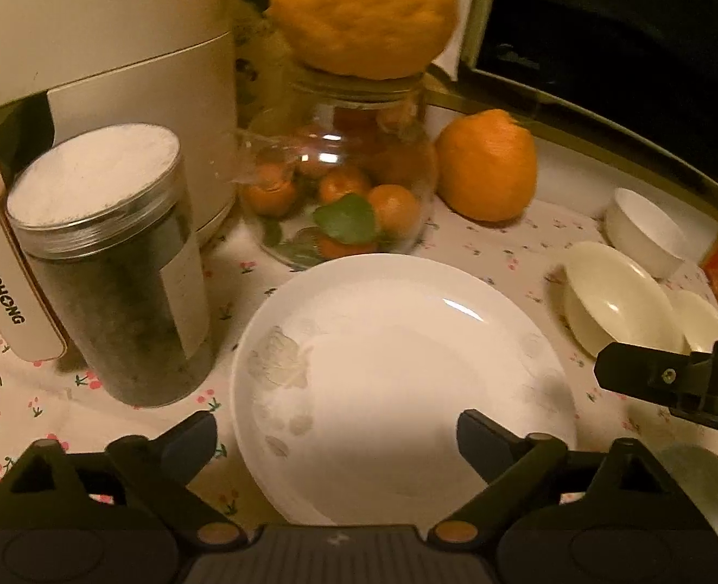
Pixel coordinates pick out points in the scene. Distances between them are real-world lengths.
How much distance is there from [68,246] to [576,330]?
0.294m

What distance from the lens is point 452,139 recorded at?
0.317 meters

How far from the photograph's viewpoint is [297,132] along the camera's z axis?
22.6 centimetres

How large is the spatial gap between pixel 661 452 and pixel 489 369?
0.158 meters

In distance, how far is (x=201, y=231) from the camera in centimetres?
24.0

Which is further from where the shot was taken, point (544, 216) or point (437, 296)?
point (544, 216)

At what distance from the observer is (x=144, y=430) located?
0.172 m

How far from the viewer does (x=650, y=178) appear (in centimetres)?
37.8

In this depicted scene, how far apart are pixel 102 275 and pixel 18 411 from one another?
0.428ft

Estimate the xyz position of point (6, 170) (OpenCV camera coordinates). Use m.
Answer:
(-0.132, -0.050, 0.105)

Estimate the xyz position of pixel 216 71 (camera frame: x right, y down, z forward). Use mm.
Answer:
(-77, -124, 191)

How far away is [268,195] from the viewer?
24.1 centimetres

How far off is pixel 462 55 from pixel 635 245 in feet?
0.799

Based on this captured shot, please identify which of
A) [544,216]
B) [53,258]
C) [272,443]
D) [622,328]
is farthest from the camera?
[544,216]

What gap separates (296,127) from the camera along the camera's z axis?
0.226 meters

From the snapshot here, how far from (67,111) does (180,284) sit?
0.100 metres

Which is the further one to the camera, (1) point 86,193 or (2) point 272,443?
(2) point 272,443

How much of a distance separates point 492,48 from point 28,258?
1.128 feet

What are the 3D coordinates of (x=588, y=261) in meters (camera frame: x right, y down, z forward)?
(0.182, -0.027, 0.284)

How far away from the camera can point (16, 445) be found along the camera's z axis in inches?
5.72

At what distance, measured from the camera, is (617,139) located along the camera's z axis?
0.371 metres

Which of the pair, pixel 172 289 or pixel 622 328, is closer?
pixel 172 289

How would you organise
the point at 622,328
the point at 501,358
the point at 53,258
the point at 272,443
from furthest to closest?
the point at 622,328
the point at 501,358
the point at 272,443
the point at 53,258
